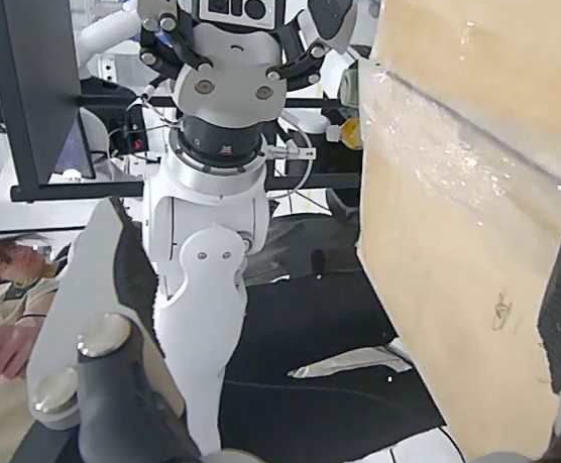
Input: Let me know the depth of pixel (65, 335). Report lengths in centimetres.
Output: 9.6 cm
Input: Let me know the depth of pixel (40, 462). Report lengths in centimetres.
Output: 8.5 cm
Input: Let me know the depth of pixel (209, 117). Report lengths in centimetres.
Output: 34.2 cm
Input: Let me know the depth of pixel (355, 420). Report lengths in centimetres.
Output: 84.0 cm
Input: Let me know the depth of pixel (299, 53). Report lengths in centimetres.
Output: 31.5 cm
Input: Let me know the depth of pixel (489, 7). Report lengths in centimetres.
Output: 14.5 cm
